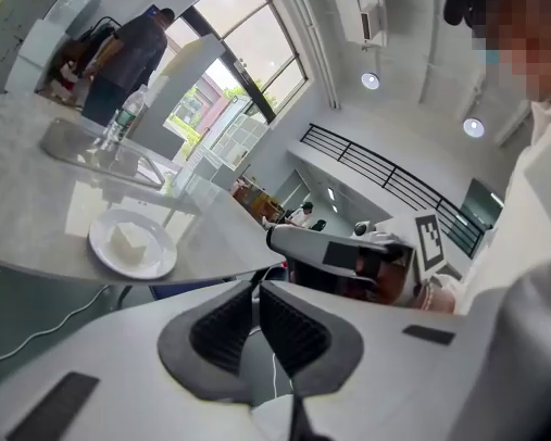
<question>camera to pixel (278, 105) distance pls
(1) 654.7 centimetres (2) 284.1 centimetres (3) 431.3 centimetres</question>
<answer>(3) 431.3 centimetres</answer>
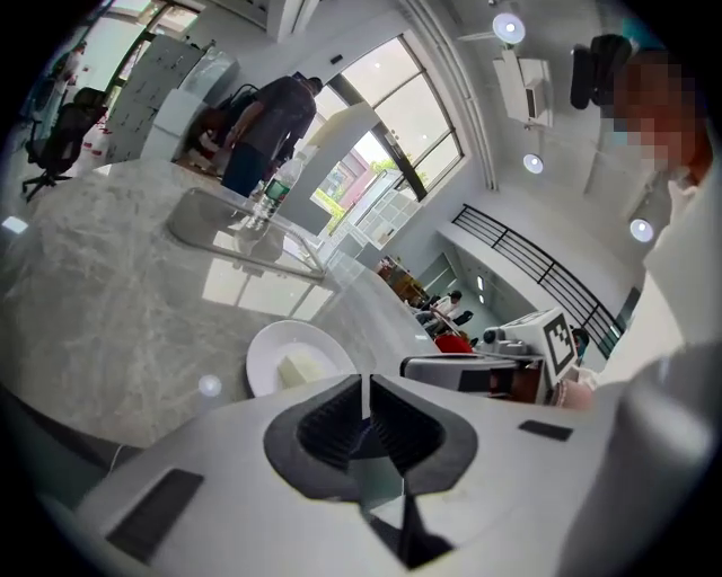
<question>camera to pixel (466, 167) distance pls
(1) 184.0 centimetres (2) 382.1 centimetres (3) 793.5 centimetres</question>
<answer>(2) 382.1 centimetres</answer>
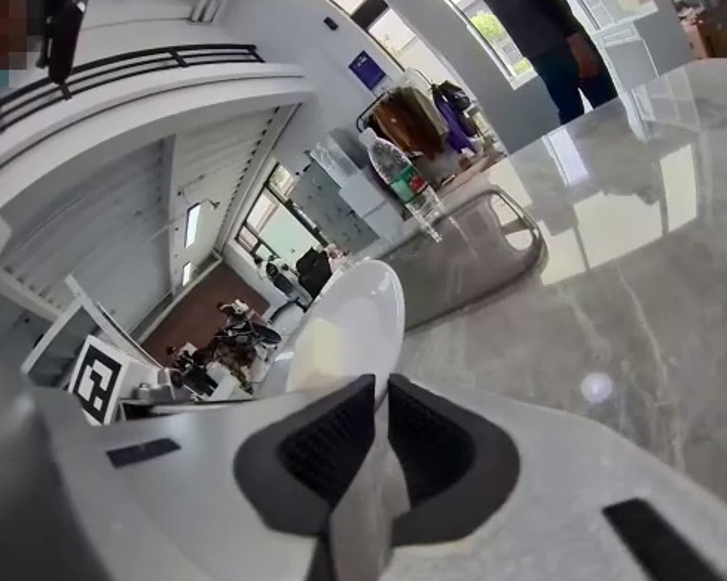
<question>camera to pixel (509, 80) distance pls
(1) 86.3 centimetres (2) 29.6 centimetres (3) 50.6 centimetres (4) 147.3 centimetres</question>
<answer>(1) 86.3 centimetres</answer>
